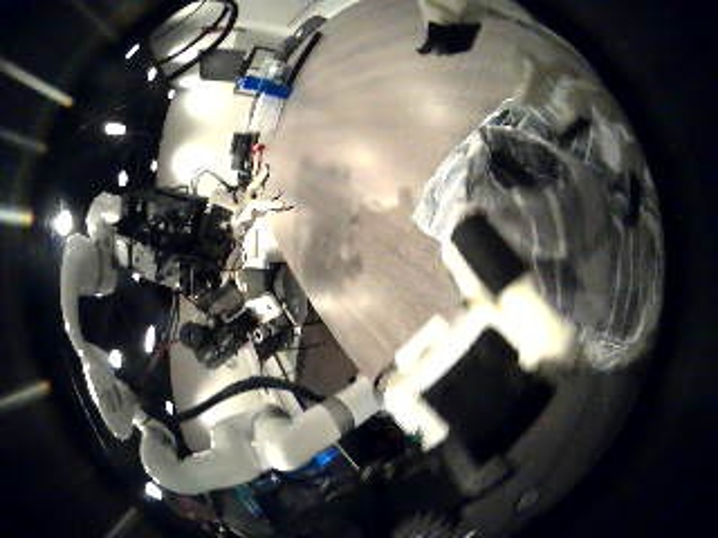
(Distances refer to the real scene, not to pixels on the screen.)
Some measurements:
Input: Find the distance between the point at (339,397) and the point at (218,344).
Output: 29.0 centimeters
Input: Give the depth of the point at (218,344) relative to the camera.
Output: 15.8 centimeters
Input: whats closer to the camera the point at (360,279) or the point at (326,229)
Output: the point at (360,279)
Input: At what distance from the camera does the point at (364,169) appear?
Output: 24.6 centimeters
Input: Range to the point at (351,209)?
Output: 27.9 centimeters
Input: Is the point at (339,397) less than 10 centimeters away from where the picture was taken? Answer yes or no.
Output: no
